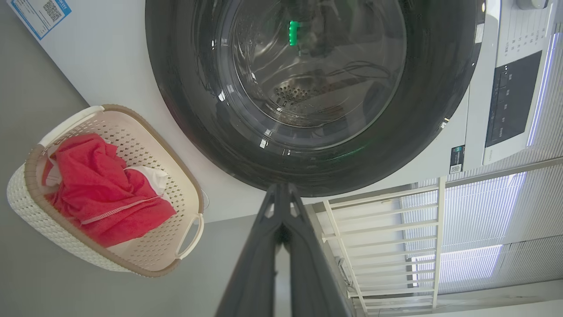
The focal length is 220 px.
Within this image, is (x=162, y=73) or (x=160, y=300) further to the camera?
(x=160, y=300)

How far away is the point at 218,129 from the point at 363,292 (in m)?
2.426

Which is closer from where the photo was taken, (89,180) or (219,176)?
(89,180)

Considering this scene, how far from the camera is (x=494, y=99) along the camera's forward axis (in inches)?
14.25

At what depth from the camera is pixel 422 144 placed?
364 mm

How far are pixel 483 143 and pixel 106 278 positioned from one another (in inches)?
32.24

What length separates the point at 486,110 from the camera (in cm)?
37.5

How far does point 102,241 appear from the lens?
1.125ft

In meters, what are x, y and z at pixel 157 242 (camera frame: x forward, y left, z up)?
(0.490, 0.291, -0.171)

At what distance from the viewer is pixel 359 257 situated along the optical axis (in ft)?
6.427

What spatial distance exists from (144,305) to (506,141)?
2.861ft

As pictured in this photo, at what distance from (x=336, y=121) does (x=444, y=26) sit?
0.213 meters

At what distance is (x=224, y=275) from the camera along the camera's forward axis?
809 mm

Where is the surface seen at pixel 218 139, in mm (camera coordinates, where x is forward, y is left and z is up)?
(426, 126, 58)

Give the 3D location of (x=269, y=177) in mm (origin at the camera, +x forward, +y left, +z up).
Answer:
(460, 27, -18)

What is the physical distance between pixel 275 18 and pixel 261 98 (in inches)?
5.54

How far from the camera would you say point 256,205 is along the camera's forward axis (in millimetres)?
540

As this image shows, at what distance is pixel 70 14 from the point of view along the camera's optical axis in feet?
1.093

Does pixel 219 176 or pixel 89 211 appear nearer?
pixel 89 211

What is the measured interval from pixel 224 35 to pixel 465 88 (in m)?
0.389

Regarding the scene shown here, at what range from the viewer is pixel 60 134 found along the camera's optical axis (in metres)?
0.305
